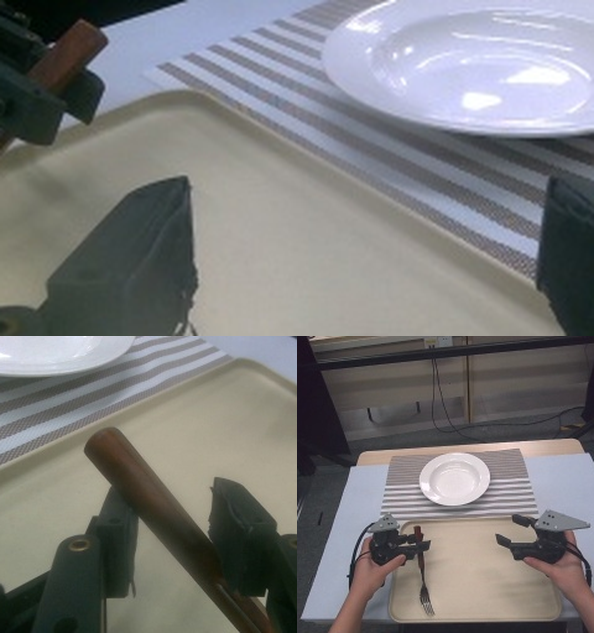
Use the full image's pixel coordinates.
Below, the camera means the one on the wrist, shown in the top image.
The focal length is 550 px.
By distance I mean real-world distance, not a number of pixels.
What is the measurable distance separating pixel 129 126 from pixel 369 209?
0.177m

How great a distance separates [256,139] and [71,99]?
3.88 inches

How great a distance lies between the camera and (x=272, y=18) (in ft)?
1.619

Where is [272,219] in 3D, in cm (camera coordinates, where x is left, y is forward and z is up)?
(1.2, 25.6, -2.4)

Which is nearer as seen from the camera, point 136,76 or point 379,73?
point 379,73

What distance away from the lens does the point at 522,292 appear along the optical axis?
0.642ft

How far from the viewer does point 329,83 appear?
371 millimetres

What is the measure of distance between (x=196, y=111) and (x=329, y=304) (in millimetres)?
185

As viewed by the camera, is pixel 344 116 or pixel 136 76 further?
pixel 136 76

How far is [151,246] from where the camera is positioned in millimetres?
76

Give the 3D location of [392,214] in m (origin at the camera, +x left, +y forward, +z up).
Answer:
(-0.042, 0.239, -0.021)

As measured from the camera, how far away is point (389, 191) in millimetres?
267

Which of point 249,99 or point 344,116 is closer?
point 344,116

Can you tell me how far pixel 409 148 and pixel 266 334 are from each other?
138 mm

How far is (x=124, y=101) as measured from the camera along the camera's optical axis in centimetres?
38.6

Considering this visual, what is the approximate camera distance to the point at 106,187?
0.971 ft

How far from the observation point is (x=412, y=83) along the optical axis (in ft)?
1.114

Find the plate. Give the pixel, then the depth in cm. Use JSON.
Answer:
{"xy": [514, 53], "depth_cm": 35.8}
